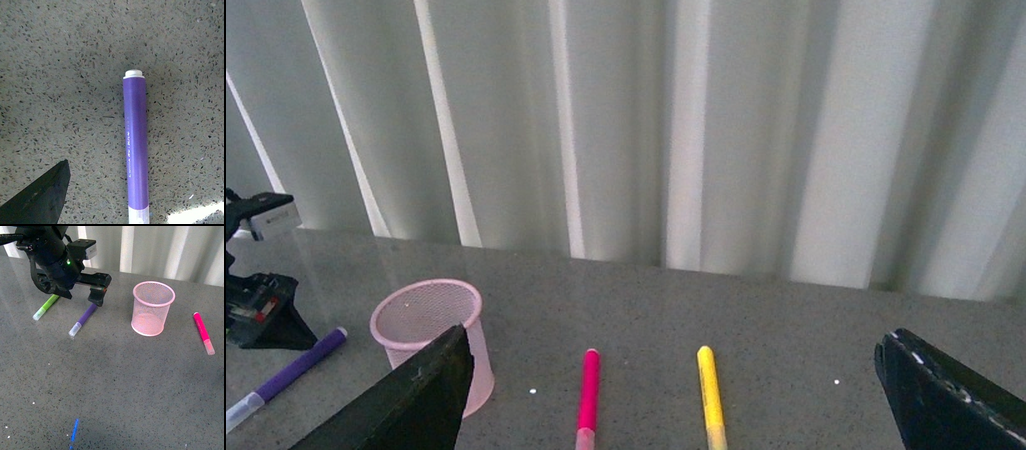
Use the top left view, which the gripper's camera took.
- What's the approach-axis offset to the purple pen at pixel (x=136, y=149) from the fingertips?
- 1.7 inches or so.
- How much lateral travel brings the tool tip in line with the purple pen at pixel (x=136, y=149)?
- Estimate: 0.2 inches left.
